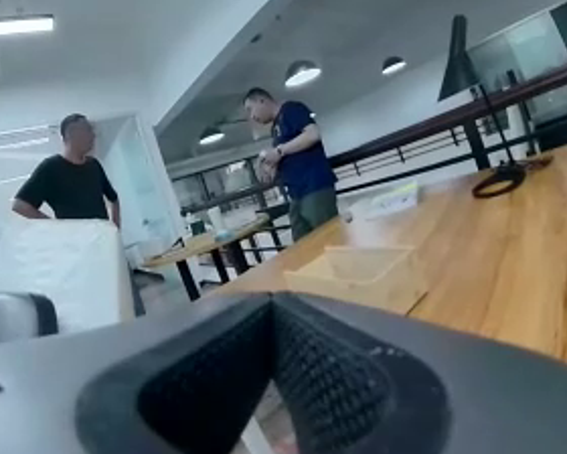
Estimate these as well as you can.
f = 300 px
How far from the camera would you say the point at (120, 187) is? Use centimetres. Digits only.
384
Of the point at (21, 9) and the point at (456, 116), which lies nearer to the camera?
point at (456, 116)
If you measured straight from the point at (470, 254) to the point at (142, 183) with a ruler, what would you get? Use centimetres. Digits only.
385
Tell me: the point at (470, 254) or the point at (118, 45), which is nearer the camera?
point at (470, 254)
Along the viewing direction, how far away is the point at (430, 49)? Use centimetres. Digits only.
580
